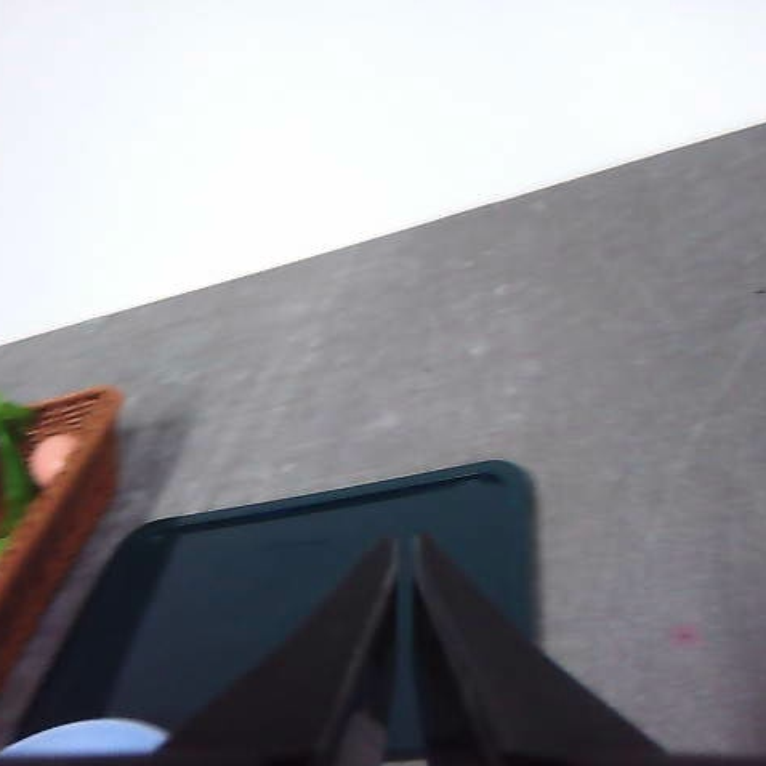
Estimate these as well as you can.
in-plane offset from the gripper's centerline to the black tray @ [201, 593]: Left 113 mm, then down 188 mm
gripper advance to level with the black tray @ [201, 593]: 235 mm
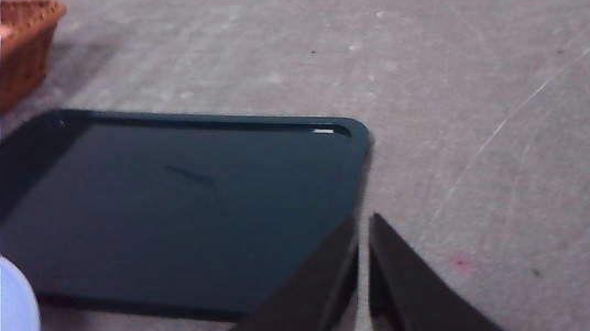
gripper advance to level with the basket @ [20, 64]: 289 mm
